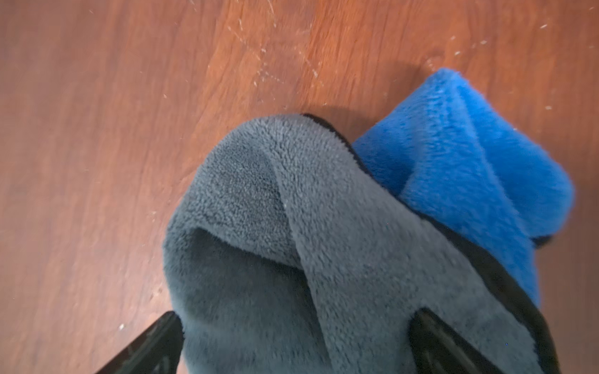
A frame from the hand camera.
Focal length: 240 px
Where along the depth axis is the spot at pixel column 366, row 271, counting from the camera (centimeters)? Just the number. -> 8.6
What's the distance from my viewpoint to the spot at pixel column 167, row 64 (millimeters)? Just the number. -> 152
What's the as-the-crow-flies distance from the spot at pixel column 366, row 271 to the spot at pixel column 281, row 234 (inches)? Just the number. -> 1.3
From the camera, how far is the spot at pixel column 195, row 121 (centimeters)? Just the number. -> 14.9
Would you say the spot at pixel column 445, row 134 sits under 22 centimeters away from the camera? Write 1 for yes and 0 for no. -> 1
